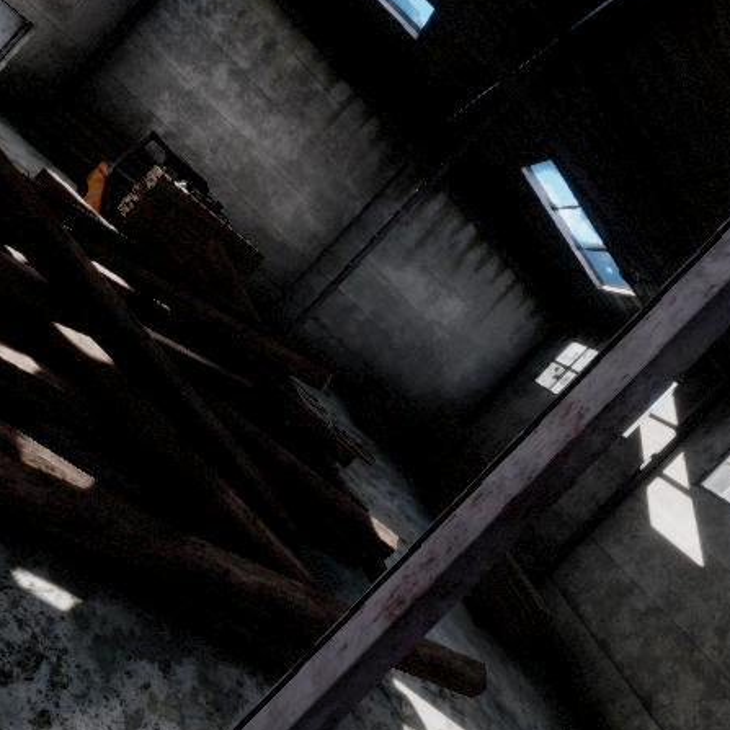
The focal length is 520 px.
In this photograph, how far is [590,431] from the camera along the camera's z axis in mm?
1593

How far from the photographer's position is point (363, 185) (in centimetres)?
1689

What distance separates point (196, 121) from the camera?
1596cm

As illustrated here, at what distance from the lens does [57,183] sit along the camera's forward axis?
6.99 meters

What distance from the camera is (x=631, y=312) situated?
1470 cm

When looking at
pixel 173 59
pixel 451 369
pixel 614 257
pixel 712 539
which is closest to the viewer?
pixel 712 539

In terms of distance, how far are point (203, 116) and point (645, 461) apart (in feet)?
50.0

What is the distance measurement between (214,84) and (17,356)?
45.7 feet

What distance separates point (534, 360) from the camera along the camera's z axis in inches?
734

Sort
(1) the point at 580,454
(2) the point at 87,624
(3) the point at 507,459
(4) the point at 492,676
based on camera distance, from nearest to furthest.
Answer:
(1) the point at 580,454 → (3) the point at 507,459 → (2) the point at 87,624 → (4) the point at 492,676

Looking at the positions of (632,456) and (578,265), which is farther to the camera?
(578,265)

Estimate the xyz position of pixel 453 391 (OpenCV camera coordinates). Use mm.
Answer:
(3328, 964, 18967)

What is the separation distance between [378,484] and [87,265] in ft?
29.9

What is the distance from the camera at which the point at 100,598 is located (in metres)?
3.96

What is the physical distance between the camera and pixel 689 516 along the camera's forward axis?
385 inches

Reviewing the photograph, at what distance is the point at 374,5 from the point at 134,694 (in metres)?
15.1

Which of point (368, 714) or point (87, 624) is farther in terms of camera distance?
point (368, 714)

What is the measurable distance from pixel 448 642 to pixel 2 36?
15.5 m

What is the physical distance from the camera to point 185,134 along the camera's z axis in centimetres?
1601

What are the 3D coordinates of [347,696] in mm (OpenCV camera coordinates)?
(-51, 1093, 1718)

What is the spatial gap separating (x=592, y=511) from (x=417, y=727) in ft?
26.3

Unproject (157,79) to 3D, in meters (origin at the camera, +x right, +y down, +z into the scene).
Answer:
(-5.76, -8.08, 15.59)

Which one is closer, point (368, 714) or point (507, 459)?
point (507, 459)
